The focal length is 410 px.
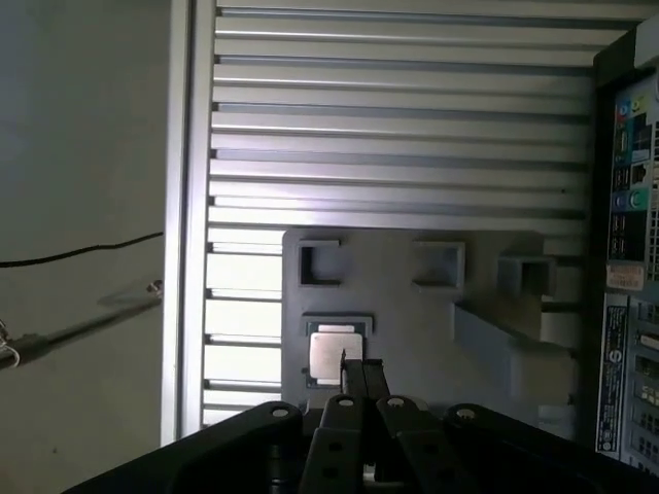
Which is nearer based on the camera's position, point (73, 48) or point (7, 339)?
point (7, 339)

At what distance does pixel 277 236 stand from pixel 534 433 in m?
0.271

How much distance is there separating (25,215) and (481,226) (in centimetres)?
134.5

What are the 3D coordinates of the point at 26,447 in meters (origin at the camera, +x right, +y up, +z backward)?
(-0.923, -0.593, -1.222)

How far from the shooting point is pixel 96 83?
1.181 metres

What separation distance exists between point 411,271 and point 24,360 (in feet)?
1.428

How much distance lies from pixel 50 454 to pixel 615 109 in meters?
1.579

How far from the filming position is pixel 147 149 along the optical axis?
3.879ft

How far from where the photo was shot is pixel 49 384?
1210 mm

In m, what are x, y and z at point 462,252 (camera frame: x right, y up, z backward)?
(0.098, -0.001, -0.299)

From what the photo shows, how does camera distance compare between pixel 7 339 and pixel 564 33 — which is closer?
pixel 564 33

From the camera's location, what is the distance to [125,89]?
1178mm

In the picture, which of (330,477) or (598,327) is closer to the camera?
(330,477)

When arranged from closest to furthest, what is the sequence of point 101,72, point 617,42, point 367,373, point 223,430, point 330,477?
point 330,477 < point 223,430 < point 367,373 < point 617,42 < point 101,72

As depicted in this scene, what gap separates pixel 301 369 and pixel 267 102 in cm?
22.8

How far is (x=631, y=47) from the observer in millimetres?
283

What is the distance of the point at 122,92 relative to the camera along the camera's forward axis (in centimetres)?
117.9

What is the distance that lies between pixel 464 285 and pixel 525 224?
74mm

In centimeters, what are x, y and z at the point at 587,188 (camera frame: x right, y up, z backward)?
(21.6, 5.3, -33.9)

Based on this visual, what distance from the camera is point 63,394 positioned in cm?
121.1

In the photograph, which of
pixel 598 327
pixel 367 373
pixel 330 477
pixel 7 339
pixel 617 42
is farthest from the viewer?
pixel 7 339

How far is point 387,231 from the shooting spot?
340 mm

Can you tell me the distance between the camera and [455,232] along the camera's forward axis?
0.340 m
